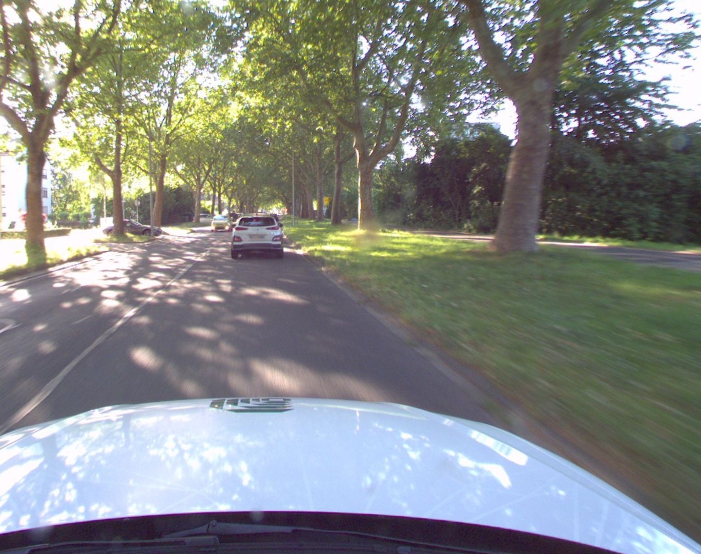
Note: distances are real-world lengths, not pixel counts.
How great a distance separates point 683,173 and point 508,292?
17406 millimetres

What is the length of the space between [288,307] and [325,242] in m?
13.3

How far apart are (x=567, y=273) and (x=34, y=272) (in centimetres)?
1234

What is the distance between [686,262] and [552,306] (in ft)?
21.1

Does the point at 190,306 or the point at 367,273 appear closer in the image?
the point at 190,306

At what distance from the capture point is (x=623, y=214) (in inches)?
848

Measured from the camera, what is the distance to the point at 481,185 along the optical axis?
28.1 m

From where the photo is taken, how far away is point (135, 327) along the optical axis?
6404 mm

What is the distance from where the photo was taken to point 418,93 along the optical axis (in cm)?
1739

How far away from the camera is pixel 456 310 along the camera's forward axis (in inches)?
270

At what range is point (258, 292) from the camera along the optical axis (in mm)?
9400

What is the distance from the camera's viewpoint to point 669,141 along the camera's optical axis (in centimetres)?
2305

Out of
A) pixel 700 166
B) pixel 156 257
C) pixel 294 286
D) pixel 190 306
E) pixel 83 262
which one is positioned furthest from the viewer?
pixel 700 166

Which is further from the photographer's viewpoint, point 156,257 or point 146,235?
point 146,235

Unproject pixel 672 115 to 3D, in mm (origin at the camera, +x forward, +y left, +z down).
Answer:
(24437, -13534, -7136)

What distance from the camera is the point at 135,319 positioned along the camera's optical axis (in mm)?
6870

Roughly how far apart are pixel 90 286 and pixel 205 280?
8.30 feet

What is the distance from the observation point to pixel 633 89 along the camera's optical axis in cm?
2241

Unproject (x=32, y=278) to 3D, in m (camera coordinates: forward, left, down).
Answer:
(11.28, 8.05, 0.12)

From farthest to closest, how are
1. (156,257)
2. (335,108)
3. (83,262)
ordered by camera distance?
(335,108), (156,257), (83,262)

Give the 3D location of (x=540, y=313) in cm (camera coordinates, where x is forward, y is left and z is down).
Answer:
(667, -215, 38)

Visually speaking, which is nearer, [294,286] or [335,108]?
[294,286]

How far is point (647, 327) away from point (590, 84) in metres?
18.9
